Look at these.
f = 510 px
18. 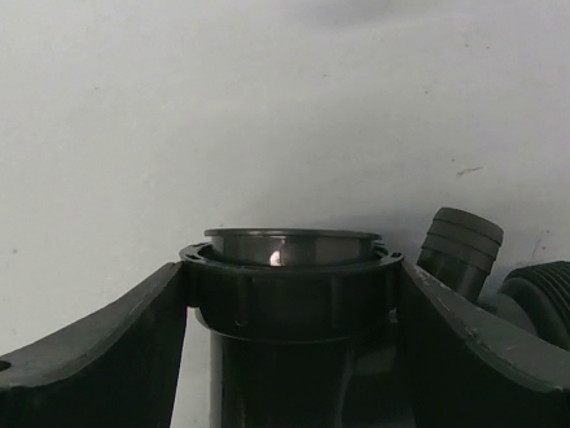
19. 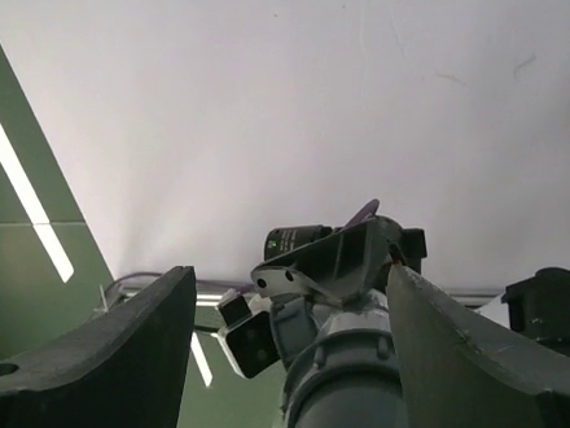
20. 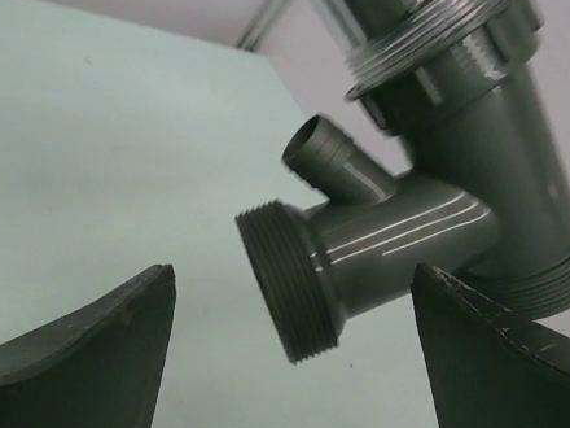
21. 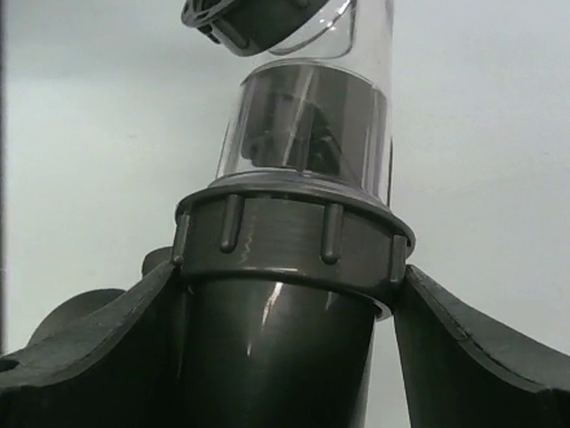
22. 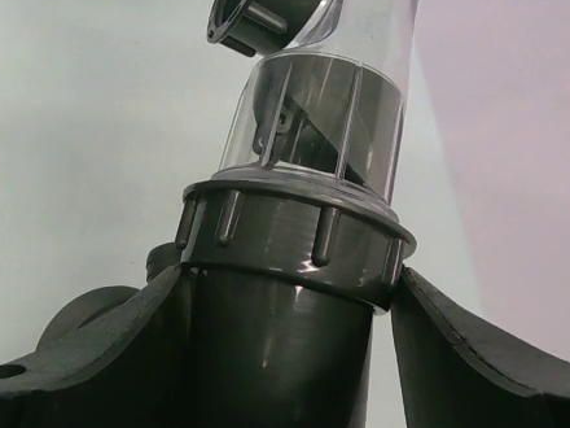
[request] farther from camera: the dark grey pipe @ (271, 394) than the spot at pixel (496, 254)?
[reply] no
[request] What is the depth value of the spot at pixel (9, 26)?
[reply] It's roughly 39.0 centimeters from the lens.
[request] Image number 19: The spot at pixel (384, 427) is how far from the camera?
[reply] Its depth is about 19.7 centimeters.
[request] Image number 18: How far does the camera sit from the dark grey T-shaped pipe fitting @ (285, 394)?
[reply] It's 13.5 centimeters away.
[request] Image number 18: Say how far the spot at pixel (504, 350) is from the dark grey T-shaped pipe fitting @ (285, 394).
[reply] I'd say 6.7 centimeters.
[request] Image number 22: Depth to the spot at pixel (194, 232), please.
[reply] The camera is 13.5 centimeters from the spot at pixel (194, 232).
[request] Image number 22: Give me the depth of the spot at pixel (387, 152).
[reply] 15.3 centimeters, roughly.
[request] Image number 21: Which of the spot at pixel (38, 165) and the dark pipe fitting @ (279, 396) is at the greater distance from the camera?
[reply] The spot at pixel (38, 165) is the farther one.
